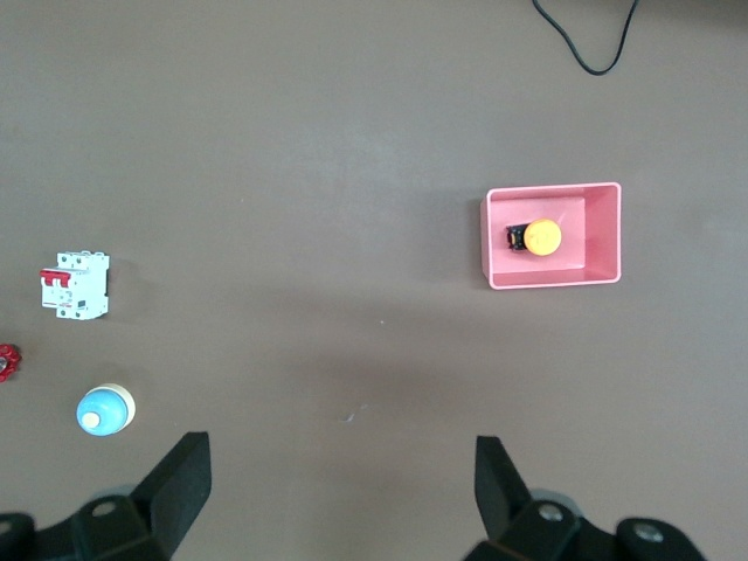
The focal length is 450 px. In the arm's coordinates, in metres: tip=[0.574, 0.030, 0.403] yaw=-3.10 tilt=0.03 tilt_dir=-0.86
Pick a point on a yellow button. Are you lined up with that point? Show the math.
Yellow button: at (544, 233)
Spot straight below the gripper: (372, 300)
Gap right in the picture ≈ 0.185 m
Gap up in the picture ≈ 0.080 m
Picture right, in the arm's axes = (cos(yaw), sin(yaw)) = (cos(-3.10), sin(-3.10)) = (-0.999, -0.042)
Picture up, in the arm's axes = (-sin(yaw), cos(yaw)) = (0.042, -0.999)
Move = gap right × picture right + gap up × picture up = 0.185 × (-0.999, -0.042) + 0.080 × (0.042, -0.999) = (-0.181, -0.088) m
Goal = tip + move = (0.574, 0.030) + (-0.181, -0.088) = (0.393, -0.058) m
Distance to move = √((-0.181)² + (-0.088)²) = 0.201 m
Lined up (within 0.02 m)? 0.201 ≥ 0.02, so no
